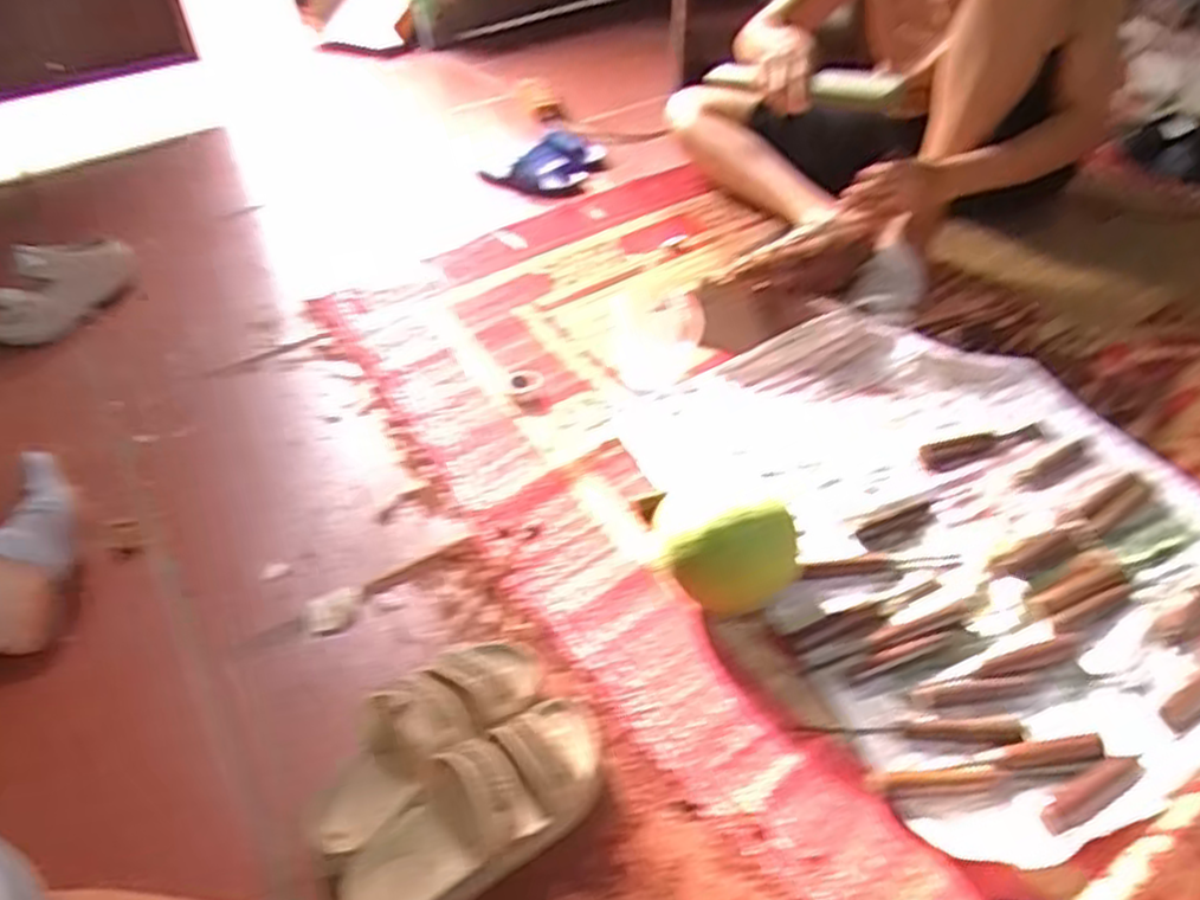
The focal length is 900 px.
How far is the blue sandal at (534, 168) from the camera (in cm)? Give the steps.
Endpoints: (477, 173), (606, 151)
Physical size ≈ 24.9 cm
Size in pixels = √((606 − 477)² + (173 − 151)²) = 131 px
Distance from the camera = focal length × physical size / size in pixels = 900 × 24.9 / 131 = 171.1 cm
